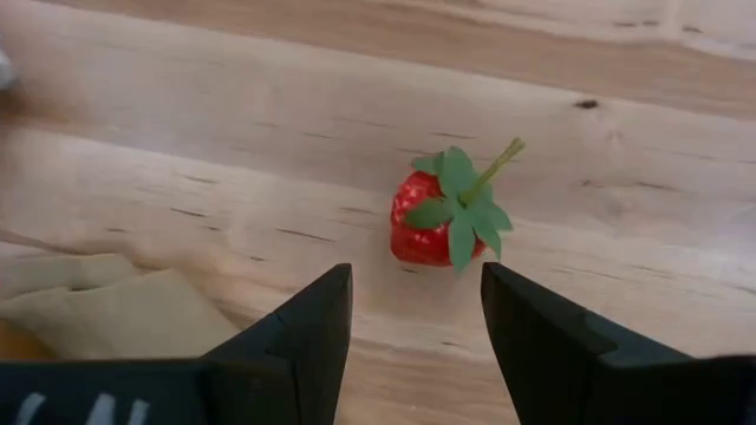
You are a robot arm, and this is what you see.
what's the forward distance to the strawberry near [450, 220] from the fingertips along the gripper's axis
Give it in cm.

1 centimetre.

